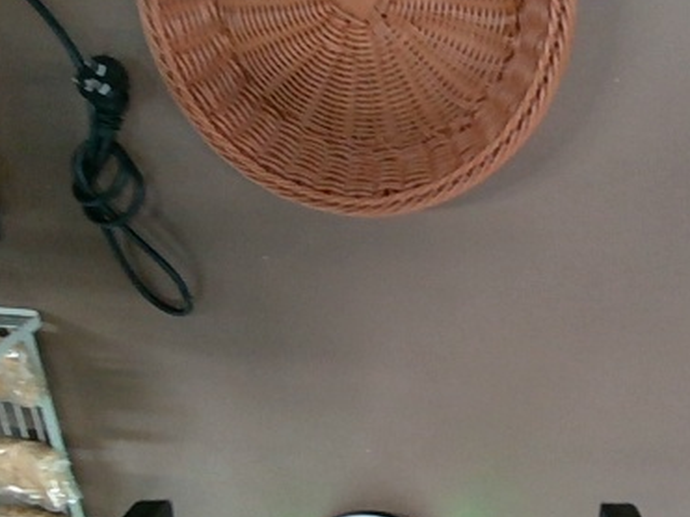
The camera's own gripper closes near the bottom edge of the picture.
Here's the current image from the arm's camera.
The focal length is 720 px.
[request] Along the line the hand is pointing, how far ahead of the fingertips does the reddish-brown wicker basket @ (354, 4) lie?
[reply] approx. 37.3 centimetres
[request] what correction lines the end effector up with the reddish-brown wicker basket @ (354, 4)? horizontal and vertical
[reply] 4.9 centimetres to the left / 18.7 centimetres up
